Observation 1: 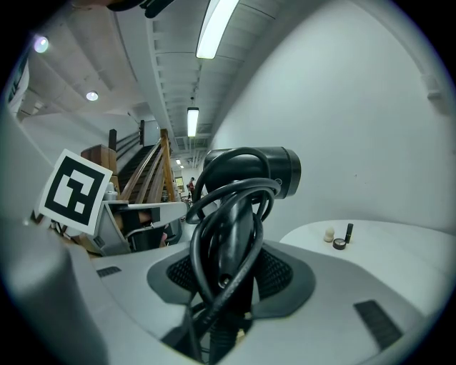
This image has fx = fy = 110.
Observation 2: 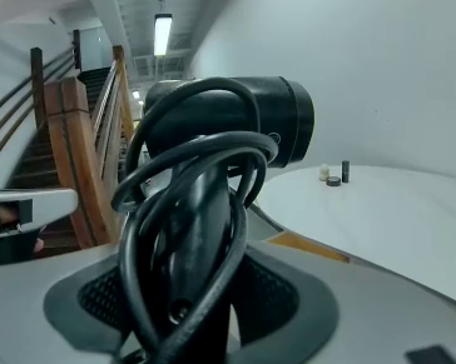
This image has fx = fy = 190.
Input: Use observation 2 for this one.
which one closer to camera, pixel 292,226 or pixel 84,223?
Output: pixel 292,226
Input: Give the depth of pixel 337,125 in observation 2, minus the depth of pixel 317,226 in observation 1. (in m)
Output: 0.508 meters
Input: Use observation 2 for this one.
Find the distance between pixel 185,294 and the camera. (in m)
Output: ~0.080 meters
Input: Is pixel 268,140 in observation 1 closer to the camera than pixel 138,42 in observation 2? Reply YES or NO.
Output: YES
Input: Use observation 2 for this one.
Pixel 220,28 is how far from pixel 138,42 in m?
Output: ~1.745 meters
